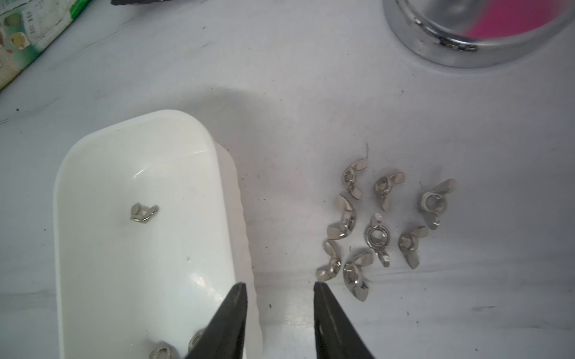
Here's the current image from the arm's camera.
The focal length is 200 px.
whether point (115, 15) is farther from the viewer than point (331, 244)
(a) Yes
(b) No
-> a
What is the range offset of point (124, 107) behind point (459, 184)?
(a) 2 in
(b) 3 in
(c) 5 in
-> b
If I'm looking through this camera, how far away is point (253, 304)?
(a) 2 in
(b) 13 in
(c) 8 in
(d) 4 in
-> c
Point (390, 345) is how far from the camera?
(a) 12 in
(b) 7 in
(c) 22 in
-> b
